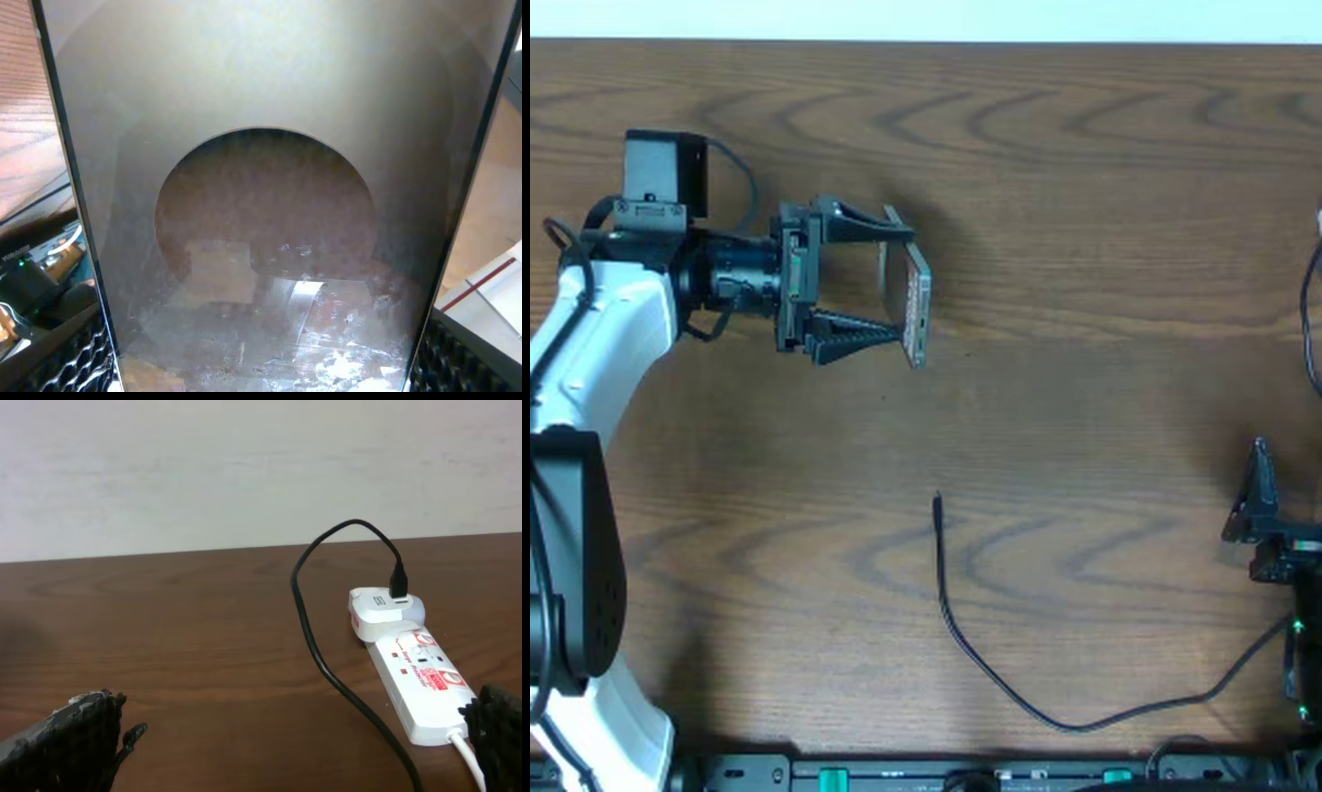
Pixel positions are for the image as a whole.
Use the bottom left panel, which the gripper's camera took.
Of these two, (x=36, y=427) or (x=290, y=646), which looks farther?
(x=36, y=427)

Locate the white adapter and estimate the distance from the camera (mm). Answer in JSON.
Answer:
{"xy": [384, 610], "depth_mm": 340}

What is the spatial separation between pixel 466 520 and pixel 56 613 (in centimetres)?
67.5

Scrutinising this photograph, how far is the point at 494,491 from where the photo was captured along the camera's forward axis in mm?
584

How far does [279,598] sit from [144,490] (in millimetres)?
287

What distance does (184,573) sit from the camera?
1.822 feet

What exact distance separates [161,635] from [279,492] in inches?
11.97

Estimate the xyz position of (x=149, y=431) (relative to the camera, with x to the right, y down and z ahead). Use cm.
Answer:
(-16.3, -24.1, 53.0)

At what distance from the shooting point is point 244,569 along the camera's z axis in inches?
21.57

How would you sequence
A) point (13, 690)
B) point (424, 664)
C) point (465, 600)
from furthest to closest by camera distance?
point (465, 600) > point (13, 690) > point (424, 664)

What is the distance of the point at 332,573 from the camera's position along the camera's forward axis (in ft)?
1.72

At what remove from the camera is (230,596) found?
19.10 inches

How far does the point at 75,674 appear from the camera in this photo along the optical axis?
0.37 meters

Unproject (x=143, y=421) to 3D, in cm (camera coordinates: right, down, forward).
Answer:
(-17.0, -25.2, 52.3)

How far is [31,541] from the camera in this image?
0.61 m

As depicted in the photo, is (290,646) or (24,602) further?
(24,602)

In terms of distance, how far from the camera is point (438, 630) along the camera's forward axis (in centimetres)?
38.5

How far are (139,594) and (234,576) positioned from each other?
0.14 m
